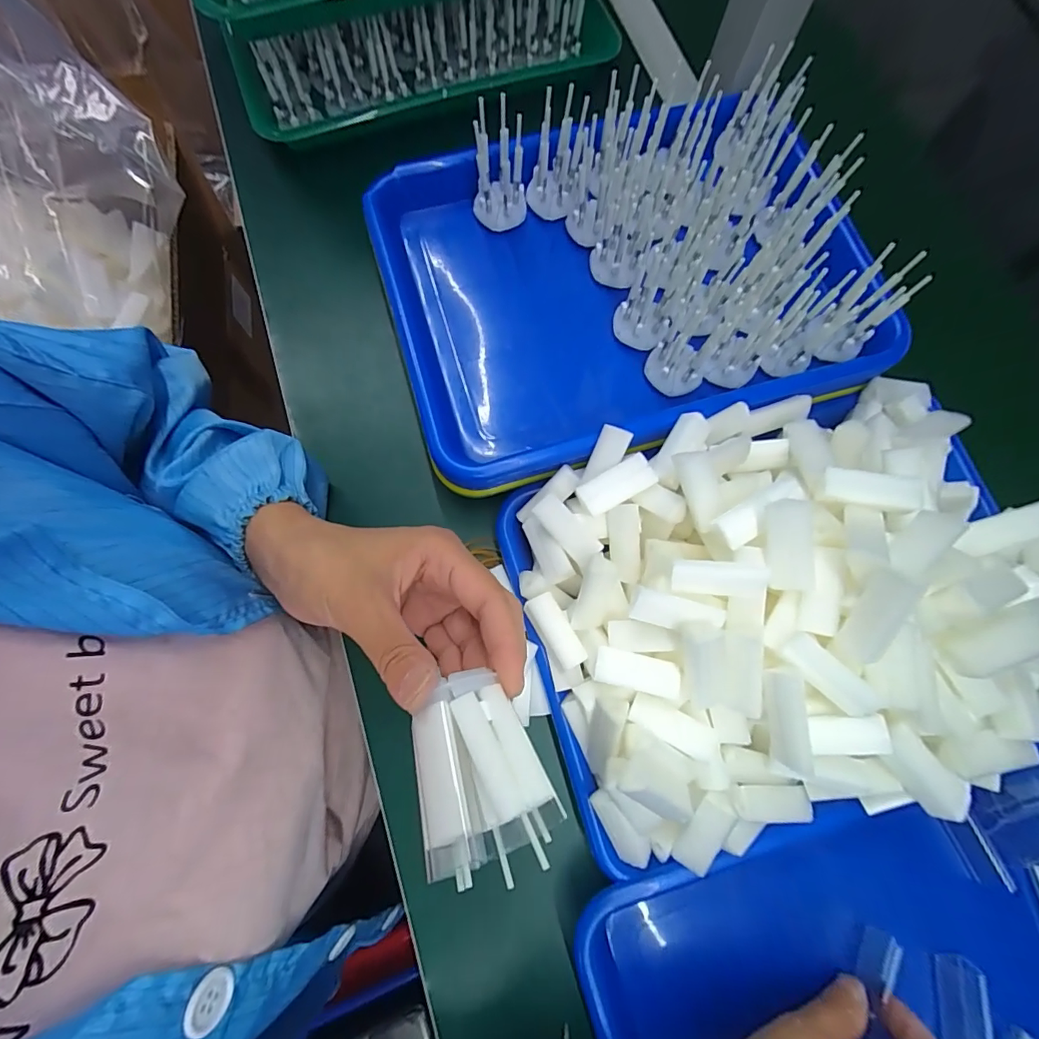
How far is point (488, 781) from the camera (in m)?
0.171
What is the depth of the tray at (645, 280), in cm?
33.3
